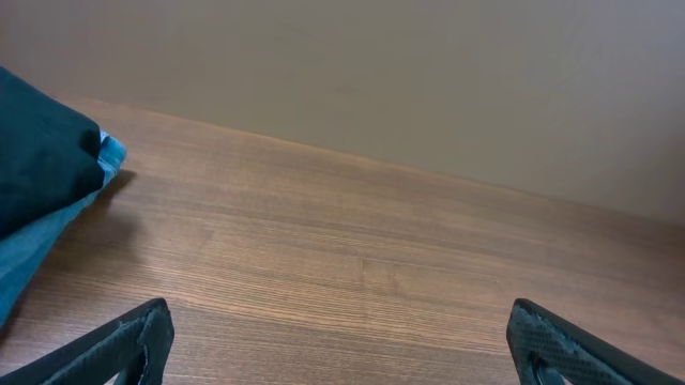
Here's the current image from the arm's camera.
(1) Would pulling the black garment at (50, 171) to the right bring it closer to the centre of the photo?
Solution: yes
(2) Moving sideways, through which edge could the cloth at (25, 246) leave the frame only after the longer trip: right or left?
Solution: right
(3) If the cloth at (25, 246) gets towed away from the middle of the image, which side goes last, right or left?
Solution: right
